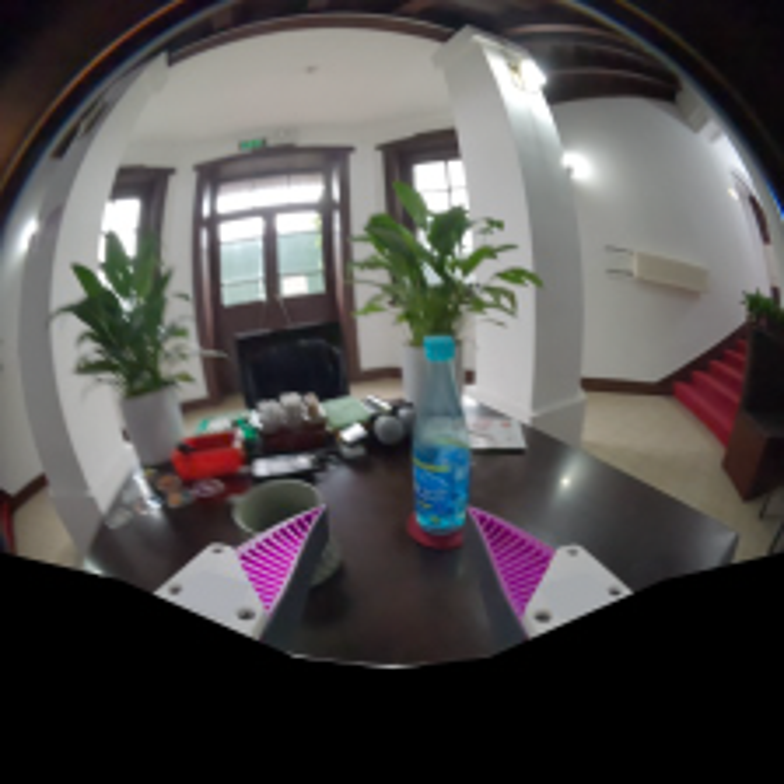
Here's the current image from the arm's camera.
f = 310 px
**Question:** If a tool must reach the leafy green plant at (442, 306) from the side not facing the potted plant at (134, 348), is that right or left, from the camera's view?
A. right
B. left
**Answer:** A

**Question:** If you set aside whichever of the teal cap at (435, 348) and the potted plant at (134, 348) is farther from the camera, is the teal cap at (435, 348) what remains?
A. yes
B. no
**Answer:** A

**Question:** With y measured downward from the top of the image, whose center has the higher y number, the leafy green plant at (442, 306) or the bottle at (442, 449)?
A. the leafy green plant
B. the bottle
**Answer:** B

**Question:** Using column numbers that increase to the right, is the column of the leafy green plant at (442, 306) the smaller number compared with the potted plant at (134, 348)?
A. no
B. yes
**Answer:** A

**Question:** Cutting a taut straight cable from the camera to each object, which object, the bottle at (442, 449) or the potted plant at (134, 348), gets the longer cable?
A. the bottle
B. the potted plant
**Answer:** B

